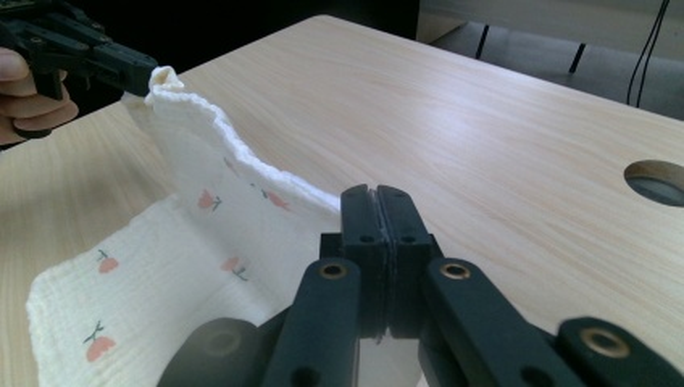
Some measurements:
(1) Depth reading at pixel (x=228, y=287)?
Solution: 247mm
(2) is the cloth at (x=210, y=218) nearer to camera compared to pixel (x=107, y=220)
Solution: Yes
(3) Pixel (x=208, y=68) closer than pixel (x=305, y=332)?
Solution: No
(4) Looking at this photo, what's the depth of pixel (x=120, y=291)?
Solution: 261mm
